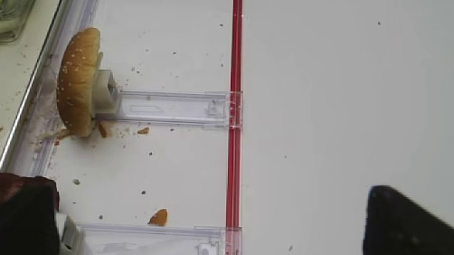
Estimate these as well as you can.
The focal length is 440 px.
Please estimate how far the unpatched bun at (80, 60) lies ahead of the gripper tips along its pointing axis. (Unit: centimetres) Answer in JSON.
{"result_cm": 23.1}
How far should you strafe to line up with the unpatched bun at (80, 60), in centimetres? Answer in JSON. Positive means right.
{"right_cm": -9.9}
